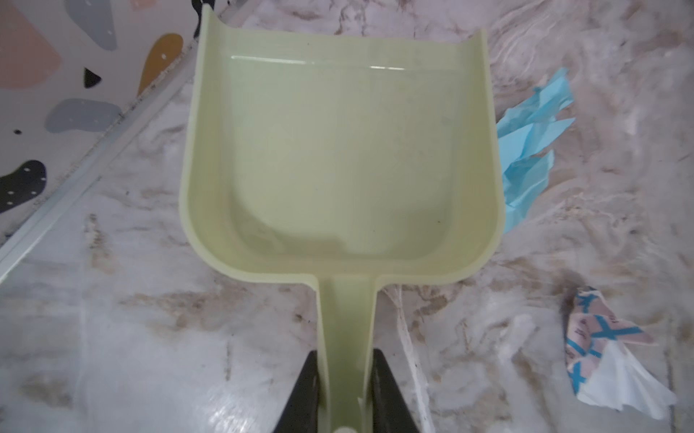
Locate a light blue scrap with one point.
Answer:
(530, 150)

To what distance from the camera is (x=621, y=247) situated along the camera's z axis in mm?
151

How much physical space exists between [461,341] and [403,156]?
0.101m

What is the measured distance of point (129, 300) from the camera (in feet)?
0.443

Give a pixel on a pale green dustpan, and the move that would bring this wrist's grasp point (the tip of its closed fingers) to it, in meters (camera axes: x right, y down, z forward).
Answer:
[338,150], offset (-0.001, -0.087, 0.026)

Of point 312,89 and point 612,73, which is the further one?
point 612,73

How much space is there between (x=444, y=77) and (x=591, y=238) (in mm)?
132

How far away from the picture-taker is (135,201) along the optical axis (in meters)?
0.145

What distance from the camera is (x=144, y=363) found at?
129mm

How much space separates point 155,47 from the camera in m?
0.198

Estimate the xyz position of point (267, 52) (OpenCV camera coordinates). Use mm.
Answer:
(-38, -83, 123)

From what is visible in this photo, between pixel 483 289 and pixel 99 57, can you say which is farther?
pixel 99 57

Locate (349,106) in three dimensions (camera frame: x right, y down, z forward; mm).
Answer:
(4, -58, 123)

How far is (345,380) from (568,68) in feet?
0.794

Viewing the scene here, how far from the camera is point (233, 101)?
120 mm

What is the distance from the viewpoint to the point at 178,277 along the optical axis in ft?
0.453

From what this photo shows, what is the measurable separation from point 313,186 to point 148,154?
4.48 inches

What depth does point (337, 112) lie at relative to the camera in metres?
0.122

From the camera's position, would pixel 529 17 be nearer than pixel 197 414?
No
